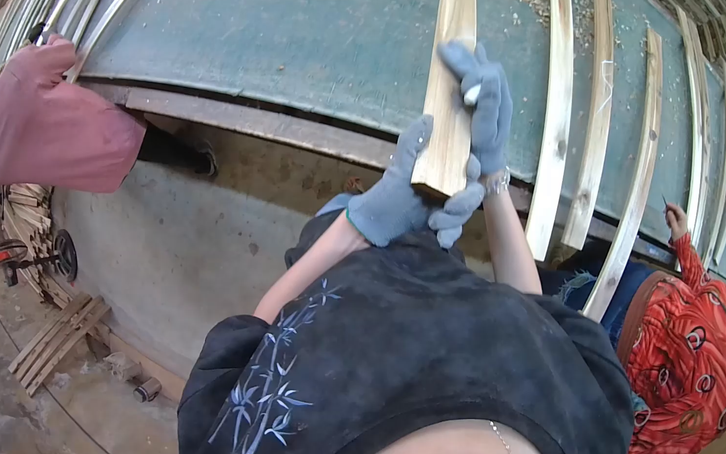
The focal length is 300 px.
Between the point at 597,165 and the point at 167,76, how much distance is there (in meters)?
0.966

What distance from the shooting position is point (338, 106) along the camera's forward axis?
506 millimetres

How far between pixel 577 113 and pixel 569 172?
0.142m

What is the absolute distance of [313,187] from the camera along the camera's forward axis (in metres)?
1.307

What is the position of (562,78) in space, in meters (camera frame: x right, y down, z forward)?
(0.409, -0.298, 0.456)

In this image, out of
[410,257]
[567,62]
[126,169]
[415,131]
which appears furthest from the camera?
[126,169]

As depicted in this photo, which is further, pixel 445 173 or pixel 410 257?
pixel 410 257

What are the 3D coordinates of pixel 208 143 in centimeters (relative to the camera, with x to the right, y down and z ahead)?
(-73.9, -38.3, 124.9)

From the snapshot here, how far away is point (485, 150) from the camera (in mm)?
267

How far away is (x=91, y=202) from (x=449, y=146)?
7.224 ft

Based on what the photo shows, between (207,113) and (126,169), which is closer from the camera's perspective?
(207,113)

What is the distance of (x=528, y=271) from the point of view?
0.326 m

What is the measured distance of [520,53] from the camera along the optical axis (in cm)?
49.0

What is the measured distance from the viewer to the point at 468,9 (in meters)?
0.280

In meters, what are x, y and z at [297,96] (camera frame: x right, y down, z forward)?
(-0.124, -0.242, 0.513)

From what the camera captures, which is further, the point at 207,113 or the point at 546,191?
the point at 207,113

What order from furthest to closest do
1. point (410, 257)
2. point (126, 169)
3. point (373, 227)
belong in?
point (126, 169) > point (410, 257) > point (373, 227)

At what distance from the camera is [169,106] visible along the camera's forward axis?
542 mm

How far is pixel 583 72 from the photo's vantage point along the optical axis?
19.07 inches

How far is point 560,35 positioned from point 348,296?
667 millimetres

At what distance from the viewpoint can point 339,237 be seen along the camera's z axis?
0.287m

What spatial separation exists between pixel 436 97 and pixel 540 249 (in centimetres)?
41.0

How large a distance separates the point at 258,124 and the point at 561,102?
0.609m
